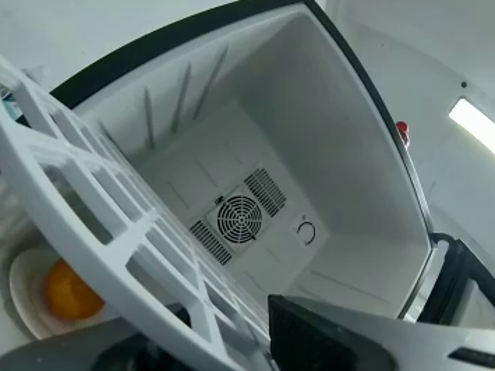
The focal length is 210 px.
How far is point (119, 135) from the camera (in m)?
0.17
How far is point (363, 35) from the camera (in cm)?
154.8
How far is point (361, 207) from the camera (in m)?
0.31
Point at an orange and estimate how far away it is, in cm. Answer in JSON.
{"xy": [71, 299], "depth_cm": 15.2}
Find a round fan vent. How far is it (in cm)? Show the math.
Position in the image: (239, 221)
Edge pixels: (239, 195), (239, 243)
Size in the image = 243 - 195 = 48 px
Physical size ≈ 8.1 cm
Distance from the camera = focal length · physical size / size in the image = 210 · 8.1 / 48 = 35.4 cm
